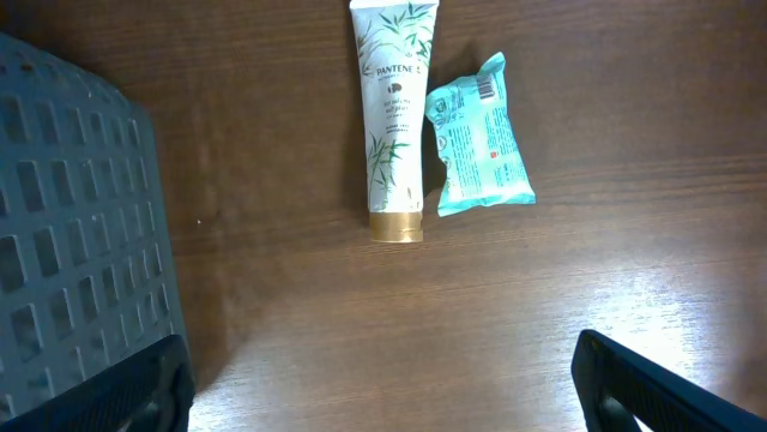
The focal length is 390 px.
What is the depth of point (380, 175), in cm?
33.2
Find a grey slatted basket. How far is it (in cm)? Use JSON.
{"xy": [89, 292], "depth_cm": 24.3}
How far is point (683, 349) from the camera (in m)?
0.404
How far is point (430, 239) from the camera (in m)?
0.384
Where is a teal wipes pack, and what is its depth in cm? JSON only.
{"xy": [467, 113], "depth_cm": 33.1}
